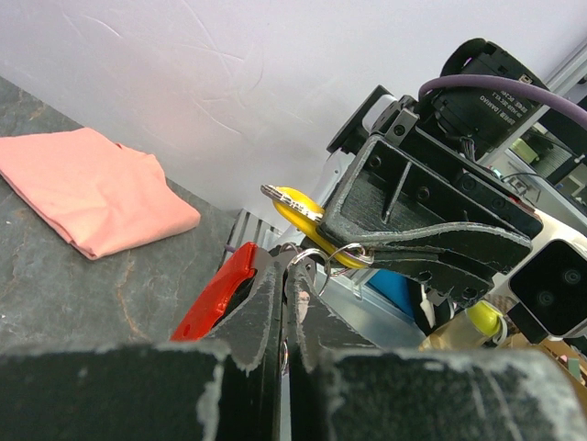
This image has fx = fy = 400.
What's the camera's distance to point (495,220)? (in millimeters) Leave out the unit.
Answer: 205
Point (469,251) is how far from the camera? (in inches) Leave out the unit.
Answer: 7.8
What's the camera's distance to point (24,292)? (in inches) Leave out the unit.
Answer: 16.7
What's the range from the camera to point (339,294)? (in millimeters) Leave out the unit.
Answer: 805
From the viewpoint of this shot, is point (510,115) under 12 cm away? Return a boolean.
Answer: False
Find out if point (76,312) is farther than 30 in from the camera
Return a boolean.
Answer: False
